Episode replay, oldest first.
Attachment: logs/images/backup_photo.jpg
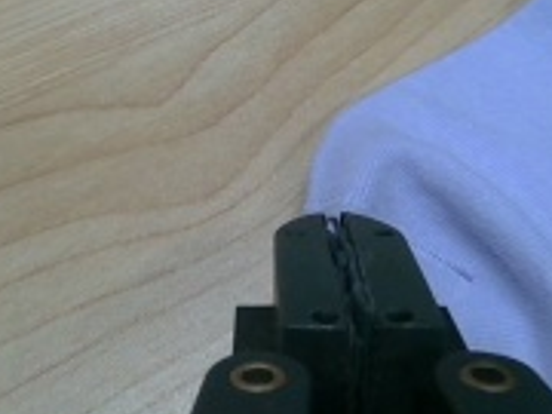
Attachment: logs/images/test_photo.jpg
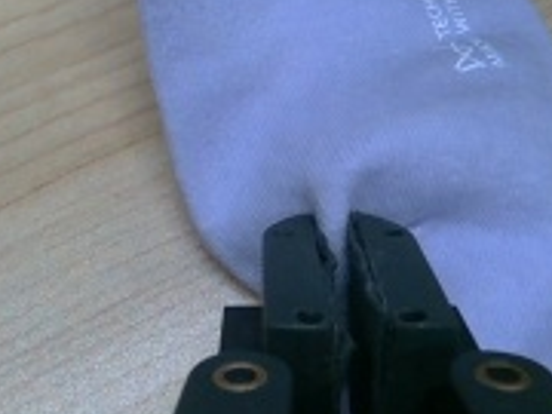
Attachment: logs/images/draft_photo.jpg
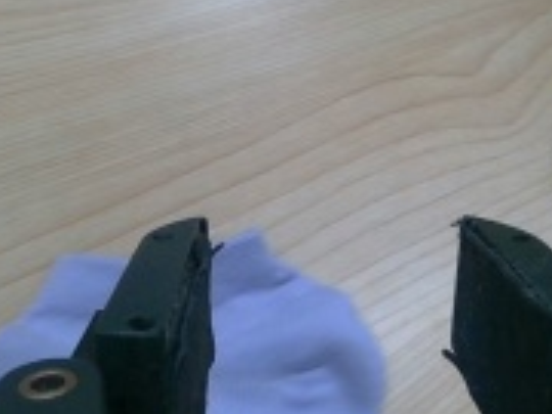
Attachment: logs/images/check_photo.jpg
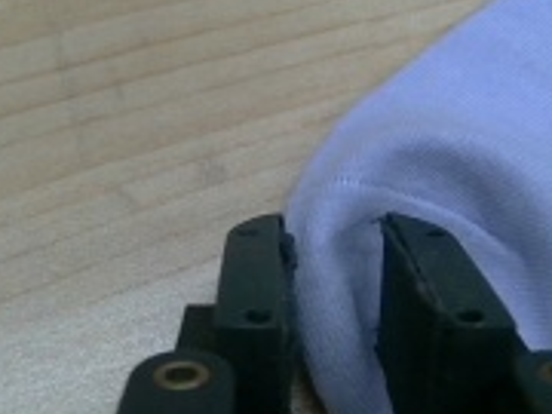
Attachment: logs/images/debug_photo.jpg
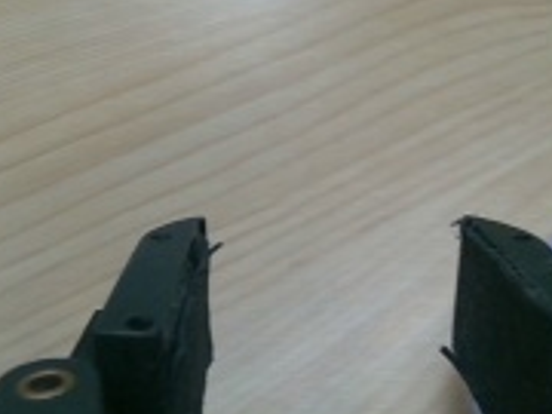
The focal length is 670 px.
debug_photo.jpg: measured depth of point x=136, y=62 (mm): 204
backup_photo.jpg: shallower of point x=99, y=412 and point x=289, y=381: point x=289, y=381
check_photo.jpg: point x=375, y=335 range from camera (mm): 93
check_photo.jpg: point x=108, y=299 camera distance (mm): 111
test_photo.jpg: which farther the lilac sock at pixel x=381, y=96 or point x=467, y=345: lilac sock at pixel x=381, y=96
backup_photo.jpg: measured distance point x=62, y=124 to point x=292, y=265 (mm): 69
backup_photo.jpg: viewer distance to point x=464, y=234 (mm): 110
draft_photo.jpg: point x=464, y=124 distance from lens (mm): 238
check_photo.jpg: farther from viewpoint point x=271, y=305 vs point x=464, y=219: point x=464, y=219
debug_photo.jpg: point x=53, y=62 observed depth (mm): 202
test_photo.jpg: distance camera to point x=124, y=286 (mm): 113
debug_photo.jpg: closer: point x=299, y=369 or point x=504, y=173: point x=299, y=369
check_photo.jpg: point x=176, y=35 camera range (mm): 132
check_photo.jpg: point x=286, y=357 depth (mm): 75
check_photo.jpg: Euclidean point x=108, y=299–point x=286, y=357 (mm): 46
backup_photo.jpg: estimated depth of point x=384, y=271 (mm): 85
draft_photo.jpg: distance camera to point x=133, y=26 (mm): 245
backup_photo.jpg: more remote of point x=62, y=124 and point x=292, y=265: point x=62, y=124
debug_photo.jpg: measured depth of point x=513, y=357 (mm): 86
